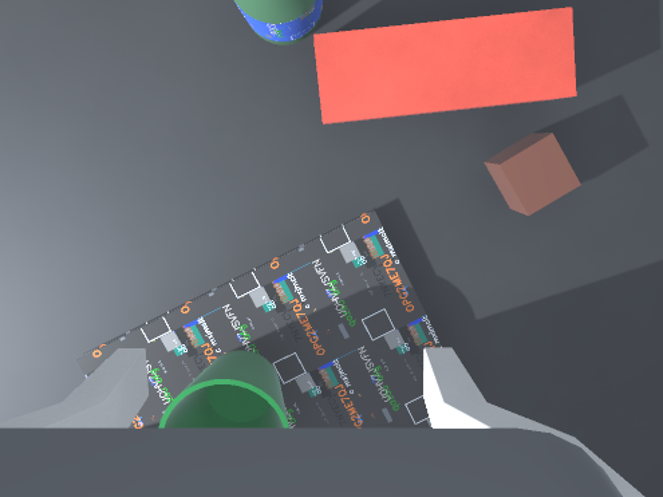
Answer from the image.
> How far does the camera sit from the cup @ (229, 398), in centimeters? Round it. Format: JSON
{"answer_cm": 42}
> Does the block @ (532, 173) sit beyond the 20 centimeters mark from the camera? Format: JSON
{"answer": true}
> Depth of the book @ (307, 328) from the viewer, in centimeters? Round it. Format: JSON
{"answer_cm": 42}
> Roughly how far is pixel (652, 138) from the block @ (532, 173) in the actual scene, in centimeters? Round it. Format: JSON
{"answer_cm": 10}
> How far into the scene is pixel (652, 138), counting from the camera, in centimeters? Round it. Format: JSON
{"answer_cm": 41}
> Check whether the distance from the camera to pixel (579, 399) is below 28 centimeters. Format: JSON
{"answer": false}
